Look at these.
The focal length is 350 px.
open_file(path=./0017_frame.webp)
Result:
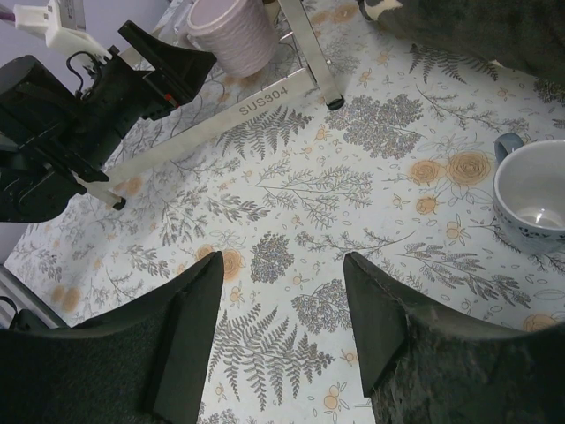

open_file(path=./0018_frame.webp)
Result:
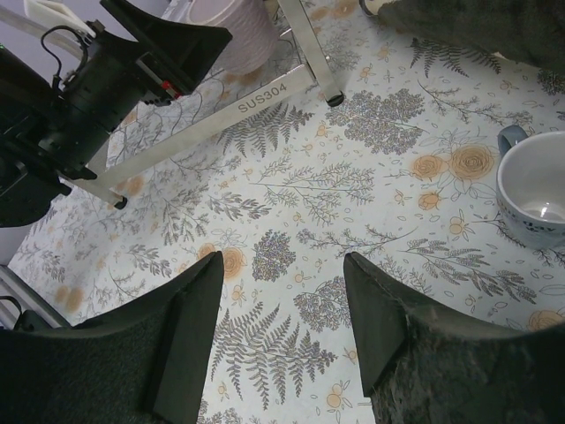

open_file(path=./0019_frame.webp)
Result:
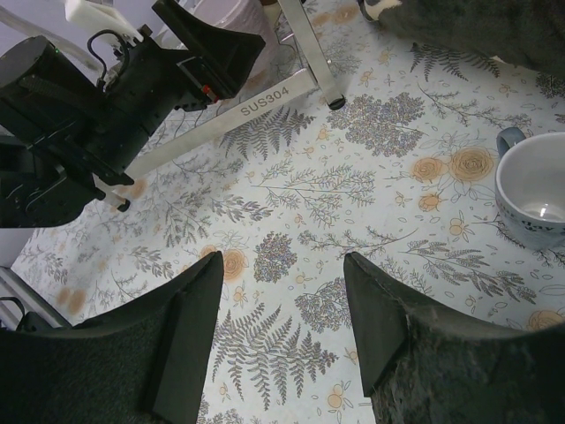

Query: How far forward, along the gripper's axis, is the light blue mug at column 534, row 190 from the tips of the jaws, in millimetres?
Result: 115 mm
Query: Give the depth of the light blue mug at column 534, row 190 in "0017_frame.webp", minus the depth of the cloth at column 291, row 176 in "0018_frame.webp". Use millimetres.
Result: -160 mm
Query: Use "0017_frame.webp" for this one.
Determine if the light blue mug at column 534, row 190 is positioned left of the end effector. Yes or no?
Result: no
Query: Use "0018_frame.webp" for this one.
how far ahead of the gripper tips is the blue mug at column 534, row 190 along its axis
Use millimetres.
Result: 114 mm
